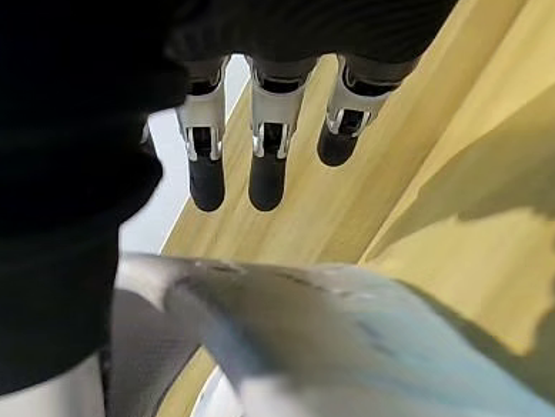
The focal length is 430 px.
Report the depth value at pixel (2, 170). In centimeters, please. around 4.2 centimeters
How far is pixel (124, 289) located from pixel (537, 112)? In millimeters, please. around 87 millimeters
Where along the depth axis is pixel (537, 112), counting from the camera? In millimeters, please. around 91 millimeters
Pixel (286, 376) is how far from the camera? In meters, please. around 0.058 meters
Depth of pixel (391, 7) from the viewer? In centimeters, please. around 6.3 centimeters
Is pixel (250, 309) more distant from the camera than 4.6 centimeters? yep
